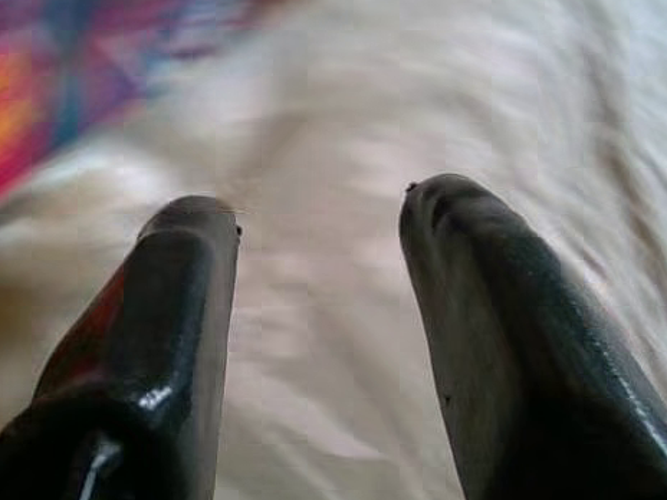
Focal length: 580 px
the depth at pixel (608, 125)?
Pixel (608, 125) sits about 29.0 centimeters away.

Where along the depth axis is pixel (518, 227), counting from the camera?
It's roughly 7.6 centimeters from the lens.

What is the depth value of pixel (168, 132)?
15.1 centimeters, roughly.

